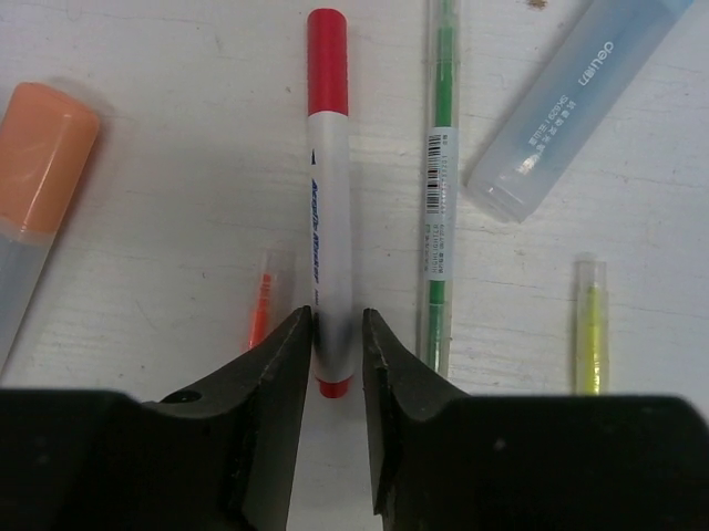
In this image, the depth of the spot at column 147, row 388 is roughly 6.0 in.
In this image, the depth of the spot at column 135, row 41 is roughly 5.4 in.
The additional distance from the camera to the spot at column 199, row 346, beyond the spot at column 7, row 412, is 4.7 in.
The direct distance between the spot at column 98, row 298 and the spot at column 199, row 346 works out to 1.5 in.
The image puts the spot at column 245, row 232 at a depth of 5.8 in.
The depth of the spot at column 141, row 53 is 5.4 in.
From the viewpoint of this photo, the spot at column 98, row 298 is 5.9 in away.
